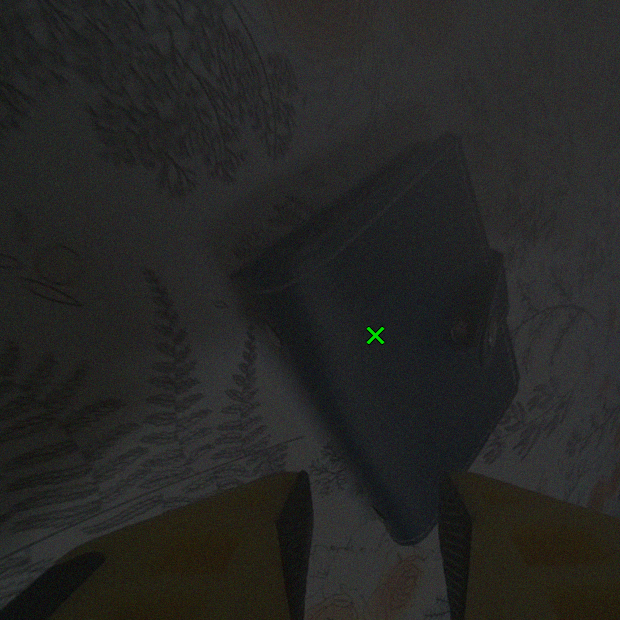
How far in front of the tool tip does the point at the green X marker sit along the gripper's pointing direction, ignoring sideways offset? 1.7 inches
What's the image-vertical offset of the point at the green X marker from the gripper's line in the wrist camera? 0.4 inches up
